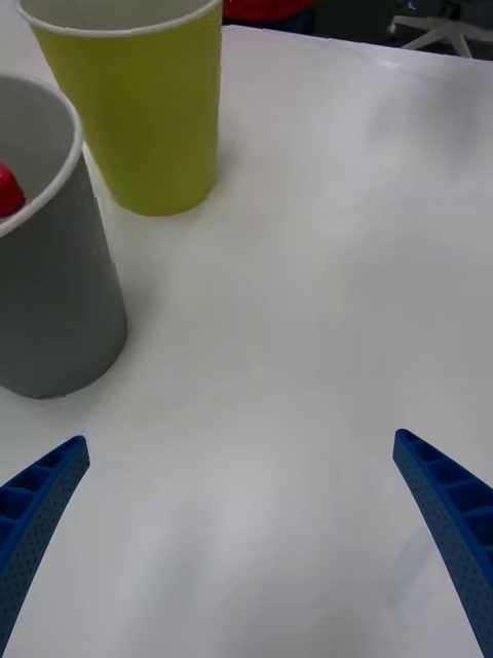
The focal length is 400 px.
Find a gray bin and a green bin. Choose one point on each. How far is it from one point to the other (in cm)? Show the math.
Gray bin: at (52, 279), depth ≈ 27.9 cm
Green bin: at (144, 114), depth ≈ 41.5 cm
Gap in the image plane ≈ 19.0 cm
Depth gap = 41.5 - 27.9 = 13.6 cm
Total distance = sqrt(gap in the image plane^2 + depth gap^2) = sqrt(19.0^2 + 13.6^2) = 23.4 cm
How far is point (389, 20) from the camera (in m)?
2.15
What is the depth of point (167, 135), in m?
0.44
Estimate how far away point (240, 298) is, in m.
0.46
